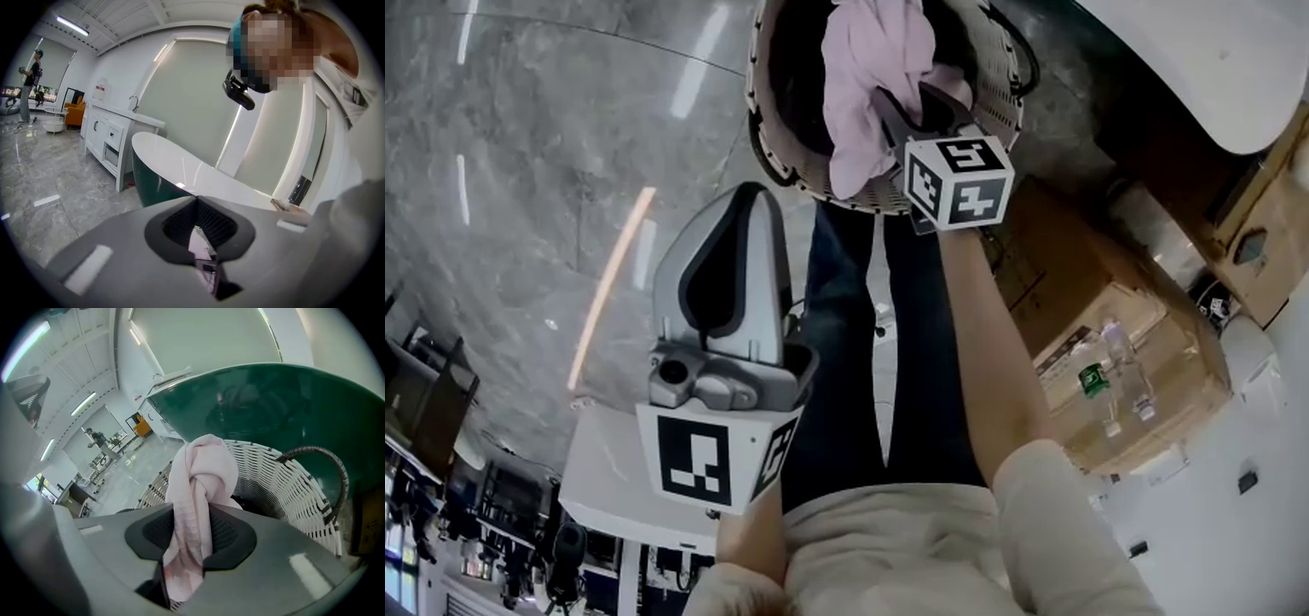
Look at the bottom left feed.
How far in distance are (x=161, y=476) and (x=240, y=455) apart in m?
0.223

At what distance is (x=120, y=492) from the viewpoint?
1225mm

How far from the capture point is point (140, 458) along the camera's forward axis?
172.3cm

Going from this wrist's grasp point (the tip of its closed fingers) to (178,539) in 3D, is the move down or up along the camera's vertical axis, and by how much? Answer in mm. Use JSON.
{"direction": "down", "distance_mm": 34}

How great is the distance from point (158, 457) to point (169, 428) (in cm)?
51.1

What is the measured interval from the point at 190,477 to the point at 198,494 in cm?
2.0

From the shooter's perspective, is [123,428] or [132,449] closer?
[132,449]

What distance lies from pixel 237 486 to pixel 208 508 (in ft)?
0.900

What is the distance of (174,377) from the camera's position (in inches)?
26.77

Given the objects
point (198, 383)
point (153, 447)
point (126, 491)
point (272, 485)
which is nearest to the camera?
point (198, 383)

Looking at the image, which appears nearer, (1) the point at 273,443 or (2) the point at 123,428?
(1) the point at 273,443

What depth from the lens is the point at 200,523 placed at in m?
0.081

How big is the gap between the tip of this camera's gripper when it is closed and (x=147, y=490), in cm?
16.0

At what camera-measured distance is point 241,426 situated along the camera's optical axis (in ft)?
0.658

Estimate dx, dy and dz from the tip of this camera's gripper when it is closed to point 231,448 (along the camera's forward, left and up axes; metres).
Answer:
(0.118, -0.109, 0.077)

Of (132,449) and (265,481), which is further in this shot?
(132,449)

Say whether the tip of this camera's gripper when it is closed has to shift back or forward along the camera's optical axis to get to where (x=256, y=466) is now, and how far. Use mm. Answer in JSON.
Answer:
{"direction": "forward", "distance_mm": 89}

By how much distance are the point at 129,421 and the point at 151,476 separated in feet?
13.171

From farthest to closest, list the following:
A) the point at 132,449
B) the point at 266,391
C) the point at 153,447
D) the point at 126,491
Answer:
the point at 132,449, the point at 153,447, the point at 126,491, the point at 266,391

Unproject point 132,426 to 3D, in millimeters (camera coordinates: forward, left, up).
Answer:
(3777, 2847, 1504)

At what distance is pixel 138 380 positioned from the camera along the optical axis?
149.4 cm

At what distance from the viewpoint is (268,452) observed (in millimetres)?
146

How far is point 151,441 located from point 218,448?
7.801 feet

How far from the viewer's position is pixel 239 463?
0.237 m

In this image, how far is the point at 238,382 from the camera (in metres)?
0.125

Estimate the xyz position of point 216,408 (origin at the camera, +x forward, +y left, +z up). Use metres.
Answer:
(0.200, -0.057, 0.119)

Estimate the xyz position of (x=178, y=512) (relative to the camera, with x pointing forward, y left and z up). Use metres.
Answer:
(0.083, 0.013, -0.054)
